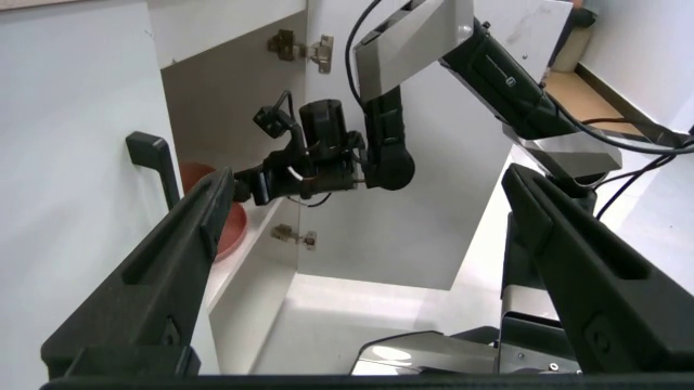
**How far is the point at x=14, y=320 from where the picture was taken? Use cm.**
approximately 14.3 centimetres

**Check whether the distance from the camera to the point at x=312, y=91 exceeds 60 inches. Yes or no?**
no

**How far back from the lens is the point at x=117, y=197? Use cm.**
approximately 18.7 centimetres

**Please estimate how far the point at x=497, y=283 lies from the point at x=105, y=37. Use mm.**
approximately 1125 millimetres

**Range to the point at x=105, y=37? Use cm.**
approximately 15.4 centimetres

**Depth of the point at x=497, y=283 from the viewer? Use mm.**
approximately 1073 millimetres

